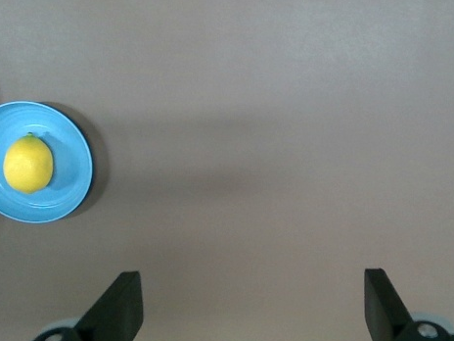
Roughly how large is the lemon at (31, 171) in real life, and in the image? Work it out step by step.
Actual span: about 8.0 cm
Edges: (16, 141), (40, 189)
Apparent span = sqrt((40 - 16)^2 + (189 - 141)^2) = 54 px
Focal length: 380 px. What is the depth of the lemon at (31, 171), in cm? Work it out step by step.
Distance from the camera = focal length * actual span / apparent span = 380 * 8.0 / 54 = 56.3 cm
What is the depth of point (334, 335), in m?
0.674
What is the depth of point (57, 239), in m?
0.643
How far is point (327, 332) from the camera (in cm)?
67.3
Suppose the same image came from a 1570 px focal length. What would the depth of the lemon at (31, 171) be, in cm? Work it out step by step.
Distance from the camera = focal length * actual span / apparent span = 1570 * 8.0 / 54 = 232.6 cm
